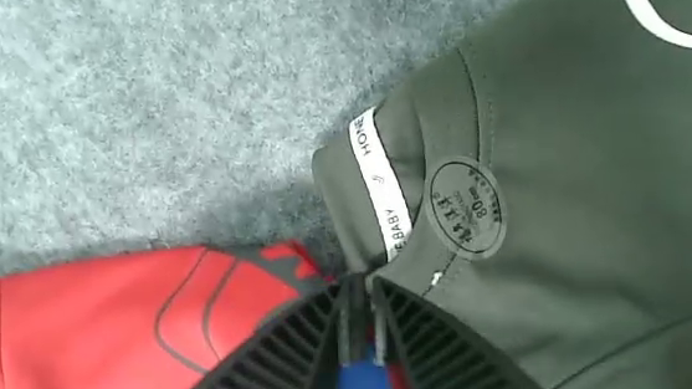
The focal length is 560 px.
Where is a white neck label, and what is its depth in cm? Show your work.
Pixel: (379, 188)
Opposite edges: (359, 116), (402, 246)
Size in pixels = √((402 - 359)² + (246 - 116)²) = 137 px
Actual size ≈ 4.6 cm
Depth = focal length · actual size / size in pixels = 560 · 4.6 / 137 = 18.8 cm
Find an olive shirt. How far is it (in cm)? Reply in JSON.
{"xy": [596, 182], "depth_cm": 18.2}
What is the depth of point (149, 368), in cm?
17.7
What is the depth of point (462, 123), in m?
0.18
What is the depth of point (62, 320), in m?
0.20
